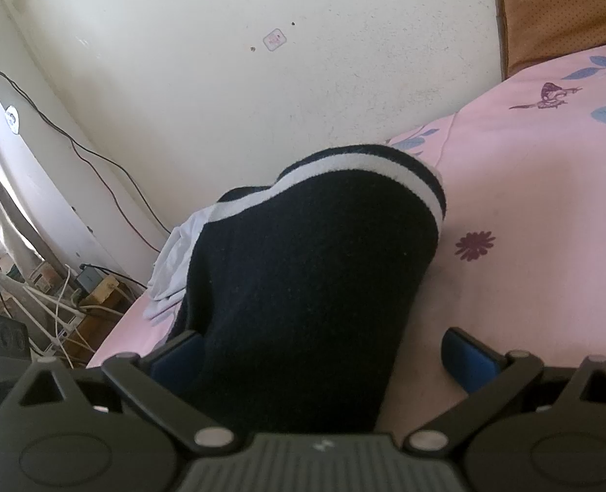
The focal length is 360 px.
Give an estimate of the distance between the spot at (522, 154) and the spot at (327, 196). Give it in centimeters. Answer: 16.6 centimeters
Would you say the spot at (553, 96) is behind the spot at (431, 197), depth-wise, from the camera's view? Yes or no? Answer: yes
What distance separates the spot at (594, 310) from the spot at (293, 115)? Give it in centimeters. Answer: 48.3 centimeters
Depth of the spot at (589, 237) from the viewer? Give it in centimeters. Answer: 13.1 centimeters
